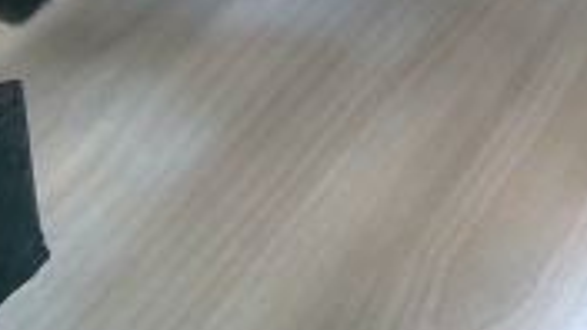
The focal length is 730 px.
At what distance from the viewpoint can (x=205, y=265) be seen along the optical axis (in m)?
0.20

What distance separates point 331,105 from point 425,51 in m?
0.04

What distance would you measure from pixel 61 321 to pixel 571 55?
179 millimetres

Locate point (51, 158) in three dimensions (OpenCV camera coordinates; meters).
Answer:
(-0.071, -0.002, 0.217)

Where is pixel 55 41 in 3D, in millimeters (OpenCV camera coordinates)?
(-78, -40, 235)

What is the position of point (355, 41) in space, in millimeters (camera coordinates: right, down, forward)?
(21, -42, 240)

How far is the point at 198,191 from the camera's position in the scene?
0.702 ft

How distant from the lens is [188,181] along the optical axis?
8.47 inches

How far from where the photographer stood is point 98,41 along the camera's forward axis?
0.23 meters

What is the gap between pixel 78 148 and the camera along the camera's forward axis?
21.8cm

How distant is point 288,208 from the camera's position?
0.21 meters

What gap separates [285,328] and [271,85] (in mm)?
76

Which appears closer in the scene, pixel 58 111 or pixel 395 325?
pixel 395 325

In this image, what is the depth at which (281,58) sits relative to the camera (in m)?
0.23

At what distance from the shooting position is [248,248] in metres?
0.21

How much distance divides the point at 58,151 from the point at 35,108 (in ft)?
0.06

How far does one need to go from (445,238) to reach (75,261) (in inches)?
4.09

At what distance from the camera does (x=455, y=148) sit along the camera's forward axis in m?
0.22

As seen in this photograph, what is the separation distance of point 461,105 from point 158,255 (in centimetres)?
10.4
